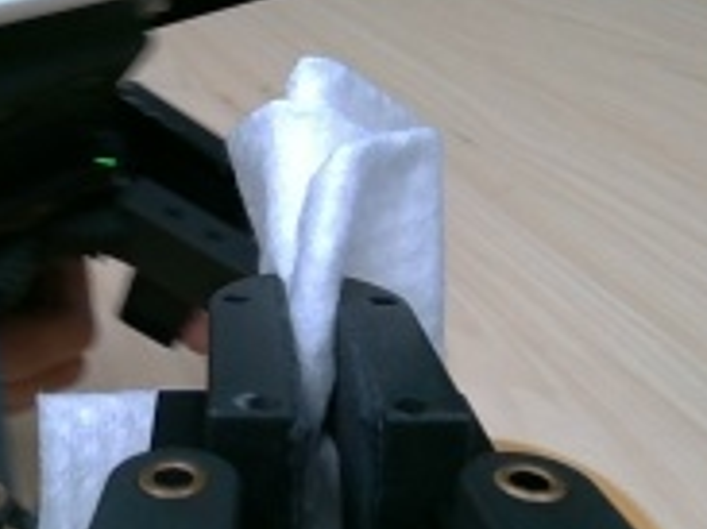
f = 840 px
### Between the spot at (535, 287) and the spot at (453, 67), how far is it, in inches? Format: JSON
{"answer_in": 7.7}

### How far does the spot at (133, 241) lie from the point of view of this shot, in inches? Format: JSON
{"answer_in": 7.2}

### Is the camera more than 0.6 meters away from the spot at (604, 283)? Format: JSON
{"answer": false}

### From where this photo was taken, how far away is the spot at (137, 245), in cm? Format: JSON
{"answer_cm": 18.2}

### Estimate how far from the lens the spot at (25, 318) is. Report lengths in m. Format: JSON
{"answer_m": 0.197}

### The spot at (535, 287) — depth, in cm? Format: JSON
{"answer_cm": 35.2}

